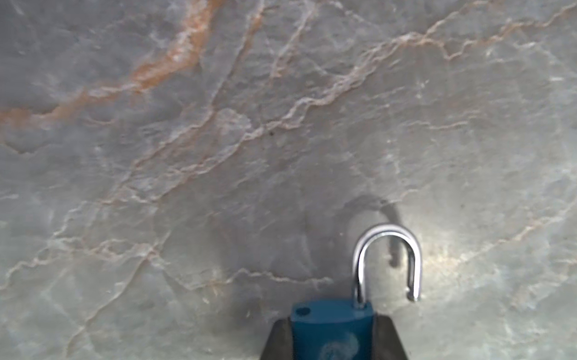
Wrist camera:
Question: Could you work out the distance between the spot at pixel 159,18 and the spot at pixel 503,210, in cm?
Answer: 11.9 cm.

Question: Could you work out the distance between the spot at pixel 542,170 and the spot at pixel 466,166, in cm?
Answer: 2.6 cm.

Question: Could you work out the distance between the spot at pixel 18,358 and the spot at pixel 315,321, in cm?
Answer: 10.1 cm.

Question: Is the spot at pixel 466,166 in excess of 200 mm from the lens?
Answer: Nope.

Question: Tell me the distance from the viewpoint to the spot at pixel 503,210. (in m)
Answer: 0.095 m.

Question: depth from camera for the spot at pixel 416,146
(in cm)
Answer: 9.2 cm.

